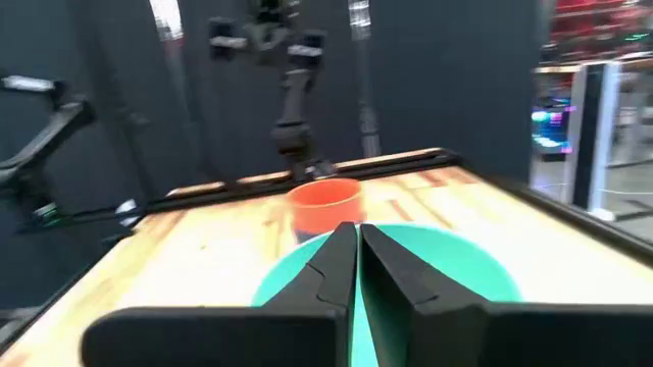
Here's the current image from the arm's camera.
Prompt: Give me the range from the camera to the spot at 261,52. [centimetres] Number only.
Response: 48.6

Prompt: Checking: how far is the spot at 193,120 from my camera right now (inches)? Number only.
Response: 61.3

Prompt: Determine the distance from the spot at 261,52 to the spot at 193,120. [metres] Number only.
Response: 1.202

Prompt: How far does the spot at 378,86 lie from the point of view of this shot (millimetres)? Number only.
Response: 1559

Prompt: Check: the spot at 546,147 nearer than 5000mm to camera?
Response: Yes.

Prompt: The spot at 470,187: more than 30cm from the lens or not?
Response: Yes.

